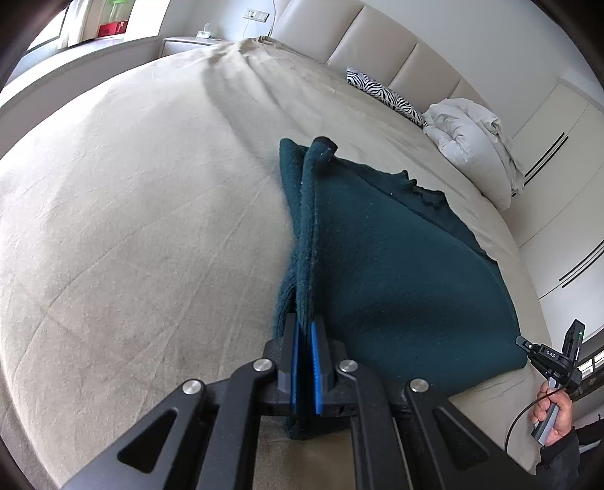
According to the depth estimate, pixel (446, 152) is 37.8 inches from the camera.
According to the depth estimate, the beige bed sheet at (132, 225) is 4.2 inches from the camera.
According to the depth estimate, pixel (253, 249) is 5.6 inches from the camera.
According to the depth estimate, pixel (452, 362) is 6.2 inches from the camera.
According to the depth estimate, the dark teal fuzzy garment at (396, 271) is 6.6 inches from the camera.
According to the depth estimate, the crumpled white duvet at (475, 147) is 32.2 inches from the camera.
